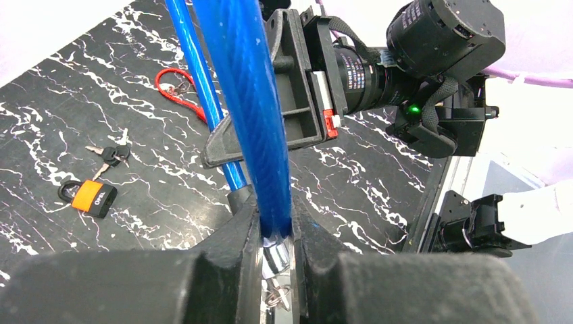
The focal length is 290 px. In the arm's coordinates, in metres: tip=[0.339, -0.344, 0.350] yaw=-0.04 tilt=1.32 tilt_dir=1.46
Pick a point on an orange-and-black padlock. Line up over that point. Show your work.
Orange-and-black padlock: pixel (96, 194)
Where the gripper would land: (219, 265)
Offset right in the image ≈ -0.182 m
Offset up in the image ≈ 0.087 m
Image right, in the arm's axes = (cos(yaw), sin(yaw)) = (cos(-0.04), sin(-0.04)) = (0.999, -0.040)
Image up, in the arm's axes = (-sin(yaw), cos(yaw)) = (0.040, 0.999)
Move = offset right × image right + offset up × image up = -0.182 × (0.999, -0.040) + 0.087 × (0.040, 0.999) = (-0.178, 0.094) m
New position = tip + move = (0.339, -0.344) + (-0.178, 0.094) = (0.161, -0.250) m
Length of the move = √((-0.178)² + 0.094²) = 0.201 m
Lined up already (within 0.02 m)? 0.201 ≥ 0.02, so no
